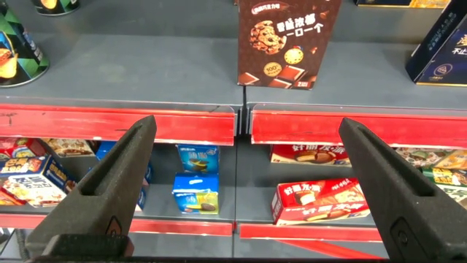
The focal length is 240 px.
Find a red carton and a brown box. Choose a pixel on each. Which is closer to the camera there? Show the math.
Red carton: at (314, 201), depth ≈ 50.1 cm
Brown box: at (286, 25), depth ≈ 24.2 cm
Depths: 24.2 < 50.1
Answer: brown box
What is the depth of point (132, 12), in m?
0.401
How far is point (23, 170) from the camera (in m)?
0.484
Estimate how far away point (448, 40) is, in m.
0.247
